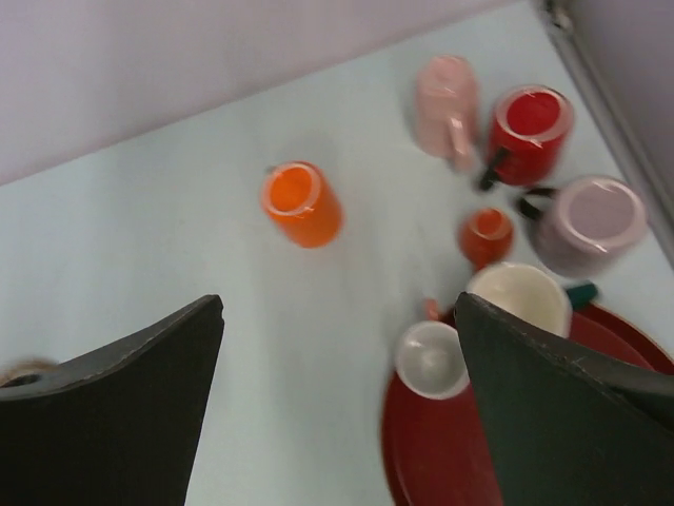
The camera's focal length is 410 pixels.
1. Nudging the teal handle sideways with fingers on its right side in the camera's view: away from the gripper or toward the gripper?
Toward the gripper.
2. Sweeping right in the camera image, does the gripper travel away from or toward the orange mug @ (300, 202)?
Away from.
3. Should a centred tool travel away from or towards the left side of the frame to grab the teal handle?
Away from.
4. If this photo were flipped horizontally, left to right, would the orange mug @ (300, 202) be on the right or left side of the pink mug @ (445, 83)?
Right.
5. Suppose the lilac mug @ (595, 220) is slid to the right in the camera's view while the gripper stays still. Relative to the gripper, is the lilac mug @ (595, 220) moving away from it or toward it?
Away from it.
